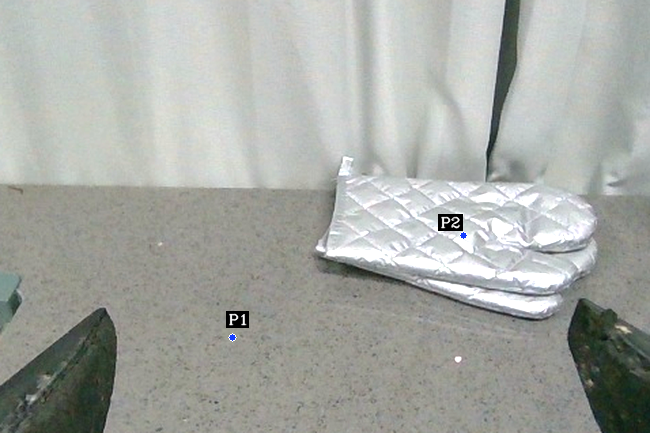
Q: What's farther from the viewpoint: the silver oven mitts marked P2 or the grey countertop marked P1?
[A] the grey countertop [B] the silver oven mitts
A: B
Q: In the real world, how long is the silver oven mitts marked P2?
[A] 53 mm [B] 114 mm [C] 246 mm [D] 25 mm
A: C
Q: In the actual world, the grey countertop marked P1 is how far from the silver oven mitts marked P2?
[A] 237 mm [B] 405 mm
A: A
